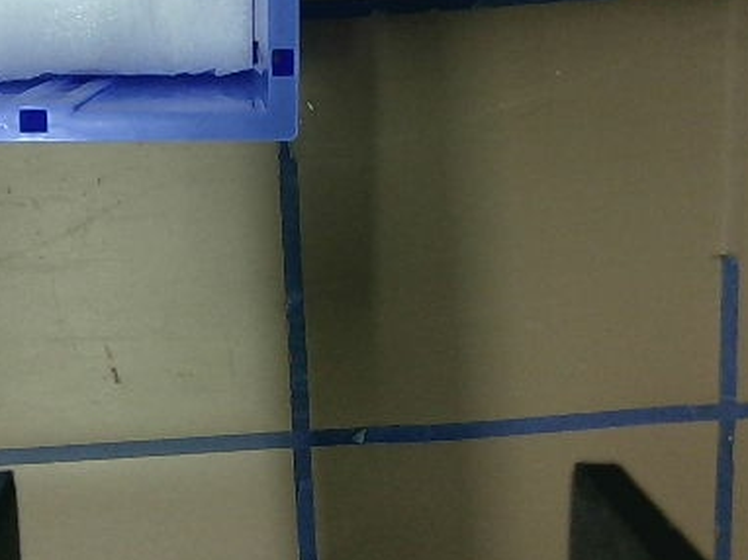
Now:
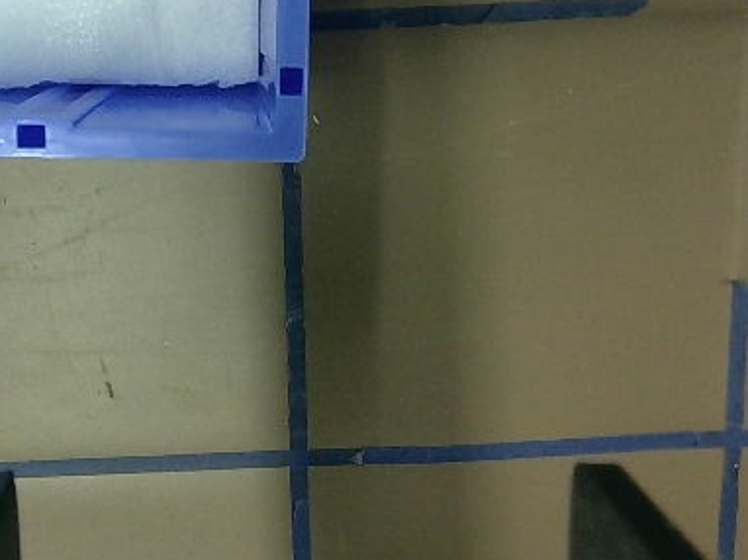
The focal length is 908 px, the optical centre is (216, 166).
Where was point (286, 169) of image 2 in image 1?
[282, 152]
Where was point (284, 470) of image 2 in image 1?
[288, 451]
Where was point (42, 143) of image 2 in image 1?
[44, 128]
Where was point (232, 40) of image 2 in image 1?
[226, 28]
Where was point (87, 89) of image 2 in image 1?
[87, 79]
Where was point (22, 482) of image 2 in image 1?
[30, 470]
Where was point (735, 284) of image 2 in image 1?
[724, 258]
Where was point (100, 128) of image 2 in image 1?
[101, 112]
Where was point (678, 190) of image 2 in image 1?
[667, 168]
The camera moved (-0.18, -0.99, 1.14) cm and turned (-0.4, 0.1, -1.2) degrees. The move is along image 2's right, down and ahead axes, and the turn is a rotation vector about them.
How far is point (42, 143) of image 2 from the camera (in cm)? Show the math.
Same point in image 1: (44, 128)
Lens distortion: small
Without the rotation = (44, 128) rotated by (0.4, -0.1, 1.2) degrees = (43, 118)
Shift in y = 118 - 143 = -25 px
Pixels from centre = 118 - 166 = -48 px
Depth = (focal length * move down - pixels from centre * move ahead) / shift = (908 * (-0.99) - (-48) * 1.14) / (-25) = (-898.92 - (-54.72)) / (-25) = -844.2 / (-25) = 33.8 cm
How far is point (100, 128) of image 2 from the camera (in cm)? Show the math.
Same point in image 1: (101, 112)
Lens distortion: small
Without the rotation = (101, 112) rotated by (0.4, -0.1, 1.2) degrees = (101, 103)
Shift in y = 103 - 128 = -25 px
Pixels from centre = 103 - 166 = -63 px
Depth = (focal length * move down - pixels from centre * move ahead) / shift = (908 * (-0.99) - (-63) * 1.14) / (-25) = (-898.92 - (-71.82)) / (-25) = -827.1 / (-25) = 33.1 cm
